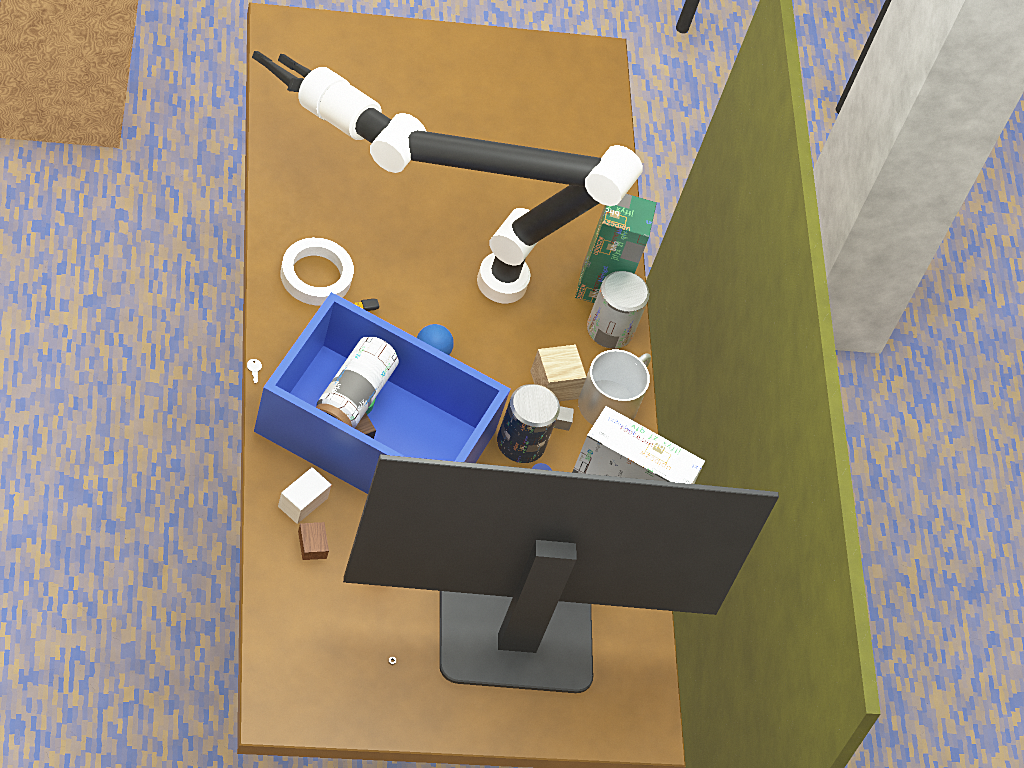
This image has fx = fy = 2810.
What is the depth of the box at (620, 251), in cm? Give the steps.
Physical size ≈ 7.7 cm
Edges: (591, 241), (639, 258)
Apparent size = sqrt((639 - 591)^2 + (258 - 241)^2) = 51 px
Distance = focal length * physical size / apparent size = 2810 * 7.7 / 51 = 424.3 cm
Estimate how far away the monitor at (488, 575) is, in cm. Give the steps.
Physical size ≈ 52.7 cm
Edges: (348, 562), (725, 597)
Apparent size = sqrt((725 - 348)^2 + (597 - 562)^2) = 379 px
Distance = focal length * physical size / apparent size = 2810 * 52.7 / 379 = 390.7 cm
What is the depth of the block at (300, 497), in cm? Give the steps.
Physical size ≈ 7.4 cm
Edges: (284, 512), (324, 478)
Apparent size = sqrt((324 - 284)^2 + (512 - 478)^2) = 52 px
Distance = focal length * physical size / apparent size = 2810 * 7.4 / 52 = 399.9 cm
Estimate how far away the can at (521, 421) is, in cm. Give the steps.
Physical size ≈ 7.3 cm
Edges: (504, 415), (551, 432)
Apparent size = sqrt((551 - 504)^2 + (432 - 415)^2) = 50 px
Distance = focal length * physical size / apparent size = 2810 * 7.3 / 50 = 410.3 cm
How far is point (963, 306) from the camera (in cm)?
569.2
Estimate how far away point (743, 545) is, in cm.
378.1
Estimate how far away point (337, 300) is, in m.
4.106
